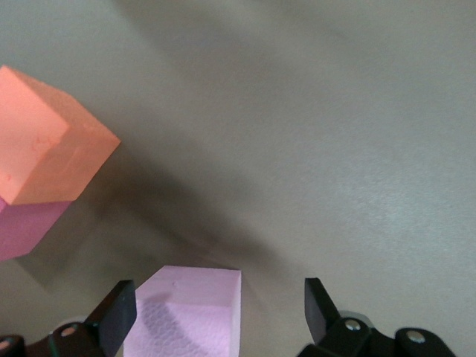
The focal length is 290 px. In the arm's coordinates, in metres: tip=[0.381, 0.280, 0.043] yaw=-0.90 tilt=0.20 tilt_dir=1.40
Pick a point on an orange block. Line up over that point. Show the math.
Orange block: at (44, 145)
Spot straight below the gripper: (233, 262)
Error right in the picture: about -0.102 m
Error up in the picture: about 0.081 m
Picture right, in the arm's axes = (cos(yaw), sin(yaw)) = (cos(-0.90), sin(-0.90)) = (0.622, -0.783)
Picture up, in the arm's axes = (-sin(yaw), cos(yaw)) = (0.783, 0.622)
Move = error right * picture right + error up * picture up = -0.102 * (0.622, -0.783) + 0.081 * (0.783, 0.622) = (0.000, 0.130) m
New position = tip + move = (0.381, 0.280) + (0.000, 0.130) = (0.381, 0.410) m
Distance to move = sqrt(0.000^2 + 0.130^2) = 0.130 m
Lined up already (within 0.02 m)? 0.130 >= 0.02, so no
